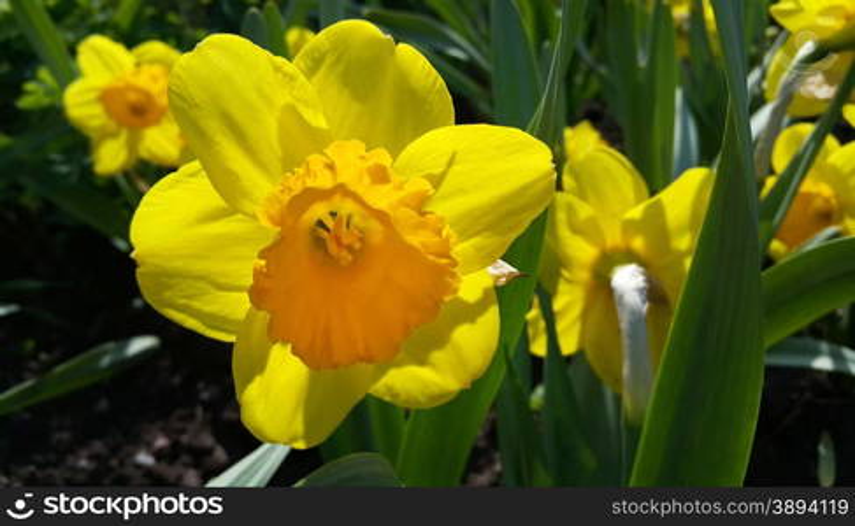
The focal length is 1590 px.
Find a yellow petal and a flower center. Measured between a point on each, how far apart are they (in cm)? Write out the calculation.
Yellow petal: pixel (244, 116), depth ≈ 33.8 cm
Flower center: pixel (352, 258), depth ≈ 34.4 cm
Offset across the image ≈ 3.8 cm
Depth offset = 34.4 - 33.8 = 0.6 cm
Distance = √(offset across the image² + depth offset²) = √(3.8² + 0.6²) = 3.8 cm
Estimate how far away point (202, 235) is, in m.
0.339
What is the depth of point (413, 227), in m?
0.329
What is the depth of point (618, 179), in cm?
44.0
